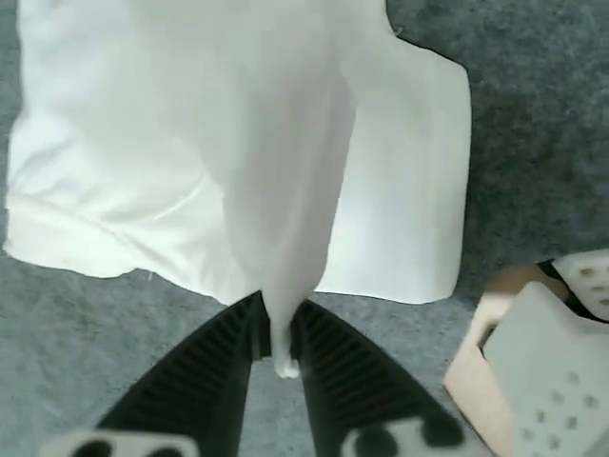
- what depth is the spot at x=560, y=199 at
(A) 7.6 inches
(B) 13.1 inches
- A
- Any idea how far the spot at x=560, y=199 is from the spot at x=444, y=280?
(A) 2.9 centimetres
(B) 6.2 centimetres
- B
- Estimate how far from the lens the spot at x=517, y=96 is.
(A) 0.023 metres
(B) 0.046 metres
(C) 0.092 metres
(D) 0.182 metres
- D
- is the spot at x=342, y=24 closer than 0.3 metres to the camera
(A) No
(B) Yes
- B
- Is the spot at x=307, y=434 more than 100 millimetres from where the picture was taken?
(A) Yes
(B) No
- A
